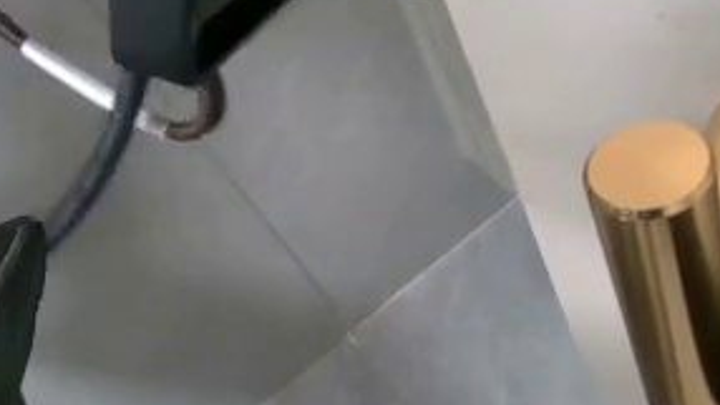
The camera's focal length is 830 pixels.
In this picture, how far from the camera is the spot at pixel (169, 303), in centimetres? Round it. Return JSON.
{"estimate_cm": 77}

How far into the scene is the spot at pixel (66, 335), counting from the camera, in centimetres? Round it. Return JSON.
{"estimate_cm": 73}

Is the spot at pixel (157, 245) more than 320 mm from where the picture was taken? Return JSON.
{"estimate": true}

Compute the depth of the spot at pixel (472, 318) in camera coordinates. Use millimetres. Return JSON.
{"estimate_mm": 897}

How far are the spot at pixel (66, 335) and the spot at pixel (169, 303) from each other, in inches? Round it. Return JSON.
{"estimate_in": 4}

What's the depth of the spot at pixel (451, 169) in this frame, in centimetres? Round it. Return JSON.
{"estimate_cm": 85}

